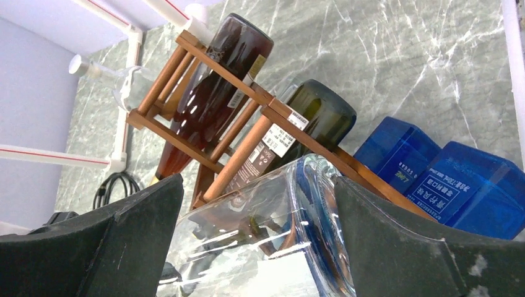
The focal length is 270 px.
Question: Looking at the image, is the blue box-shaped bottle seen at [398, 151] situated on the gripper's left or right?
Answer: Right

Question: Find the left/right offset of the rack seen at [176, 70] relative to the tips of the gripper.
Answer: Left: 10.9 centimetres

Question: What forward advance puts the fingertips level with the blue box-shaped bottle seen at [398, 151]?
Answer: 10.5 centimetres

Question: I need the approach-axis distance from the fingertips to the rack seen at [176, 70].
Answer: 20.7 centimetres

